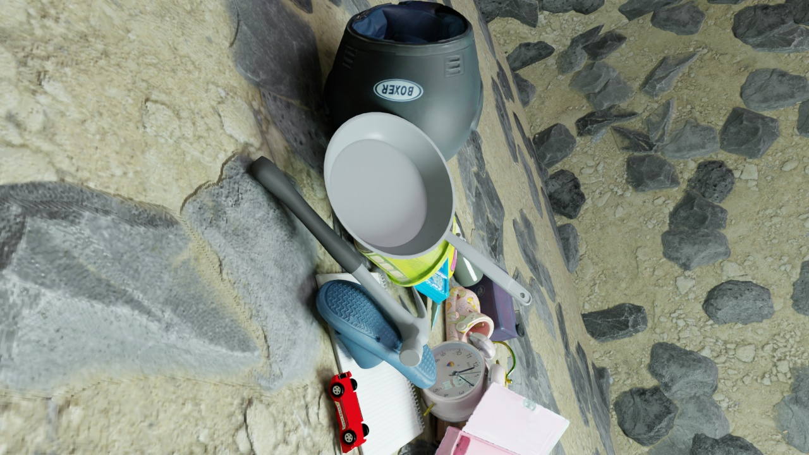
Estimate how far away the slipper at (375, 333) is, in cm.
75.7
